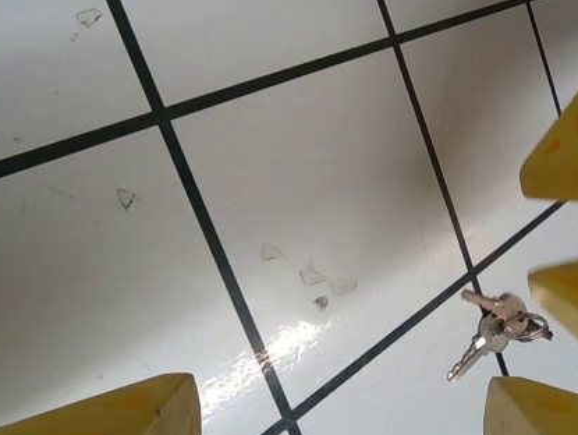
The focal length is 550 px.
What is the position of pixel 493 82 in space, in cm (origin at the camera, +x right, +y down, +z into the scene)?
(9.2, -6.1, 24.0)

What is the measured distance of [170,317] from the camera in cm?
15.6

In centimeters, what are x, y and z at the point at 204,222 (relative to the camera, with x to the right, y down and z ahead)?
(-2.4, 0.1, 16.2)

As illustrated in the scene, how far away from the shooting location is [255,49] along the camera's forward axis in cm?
17.4

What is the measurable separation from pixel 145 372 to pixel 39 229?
4.6 centimetres

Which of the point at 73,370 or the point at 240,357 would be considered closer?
the point at 73,370

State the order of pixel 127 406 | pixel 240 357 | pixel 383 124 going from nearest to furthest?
pixel 127 406 → pixel 240 357 → pixel 383 124

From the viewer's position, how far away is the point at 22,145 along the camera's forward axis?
138 millimetres

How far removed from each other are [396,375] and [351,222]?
2.33 inches

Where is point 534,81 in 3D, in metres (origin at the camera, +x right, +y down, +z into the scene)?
(0.120, -0.066, 0.258)

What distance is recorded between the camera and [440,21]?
0.732 feet

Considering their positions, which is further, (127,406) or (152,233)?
(152,233)

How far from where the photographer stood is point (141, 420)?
76 mm

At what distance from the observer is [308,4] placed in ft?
0.61

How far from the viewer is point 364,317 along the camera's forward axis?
0.633 ft

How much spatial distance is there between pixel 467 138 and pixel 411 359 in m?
0.09

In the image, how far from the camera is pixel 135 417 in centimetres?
7.7

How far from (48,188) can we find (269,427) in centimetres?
9.4

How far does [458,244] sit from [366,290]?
53 mm

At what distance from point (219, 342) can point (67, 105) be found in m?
0.08

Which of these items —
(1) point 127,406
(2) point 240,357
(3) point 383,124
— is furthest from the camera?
(3) point 383,124

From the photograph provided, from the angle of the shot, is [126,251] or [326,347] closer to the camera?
[126,251]

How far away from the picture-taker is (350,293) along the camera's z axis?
19.0 centimetres
